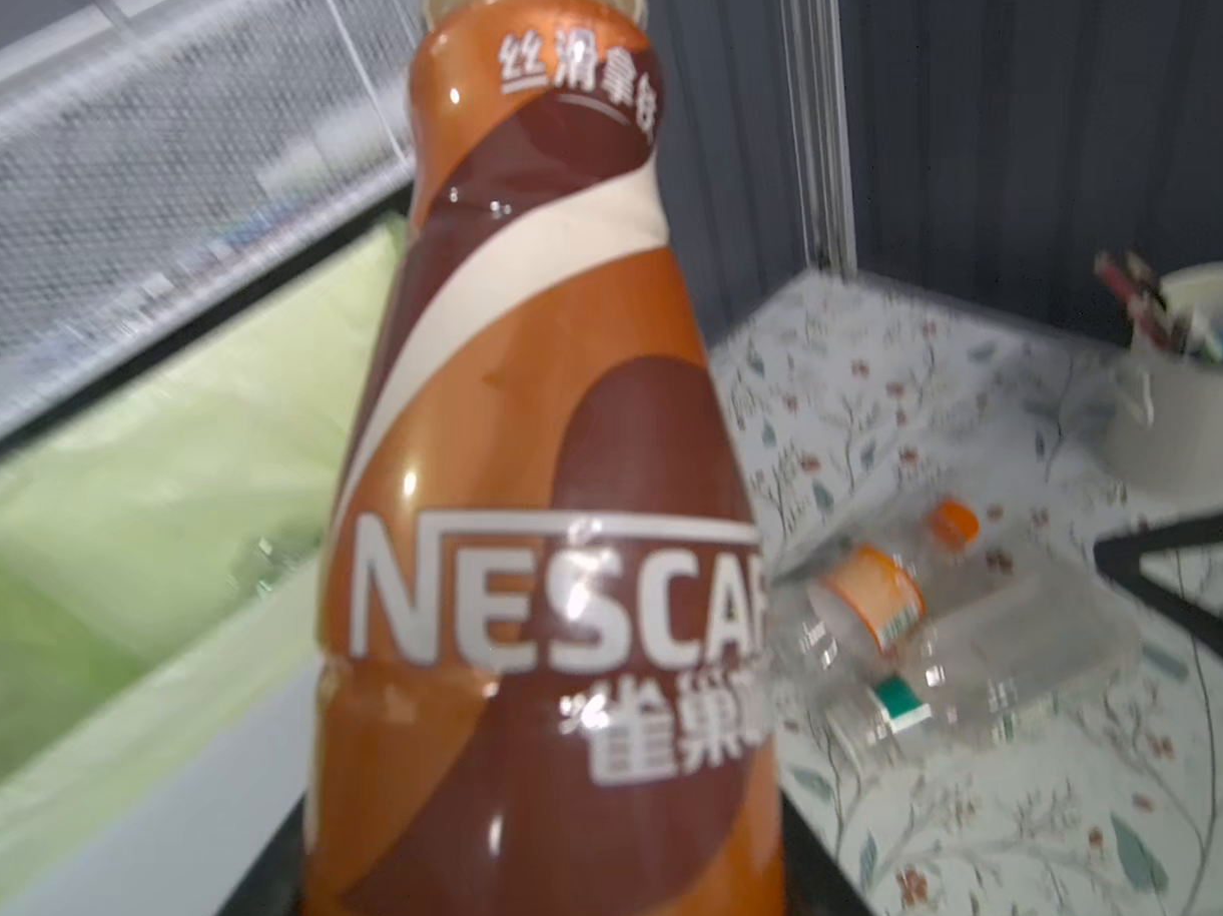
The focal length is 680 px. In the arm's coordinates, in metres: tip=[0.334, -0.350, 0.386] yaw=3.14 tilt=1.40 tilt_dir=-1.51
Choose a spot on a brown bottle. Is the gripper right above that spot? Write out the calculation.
Brown bottle: at (544, 449)
Spot straight below the gripper: (533, 798)
Offset right in the picture: about 0.020 m
Offset up in the picture: about 0.003 m
Picture right, in the arm's axes = (cos(yaw), sin(yaw)) = (cos(3.14), sin(3.14)) = (-1.000, 0.002)
Picture up, in the arm's axes = (-sin(yaw), cos(yaw)) = (-0.002, -1.000)
Move = offset right * picture right + offset up * picture up = 0.020 * (-1.000, 0.002) + 0.003 * (-0.002, -1.000) = (-0.020, -0.003) m
Goal = tip + move = (0.334, -0.350) + (-0.020, -0.003) = (0.314, -0.353) m
Distance to move = sqrt((-0.020)^2 + (-0.003)^2) = 0.02022 m
Lined up (within 0.02 m)? 0.02022 >= 0.02, so no
